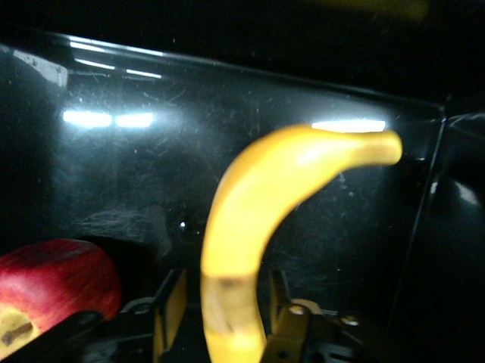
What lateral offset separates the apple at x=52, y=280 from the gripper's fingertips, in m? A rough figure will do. 0.08 m left
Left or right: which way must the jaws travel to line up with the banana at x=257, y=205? Right
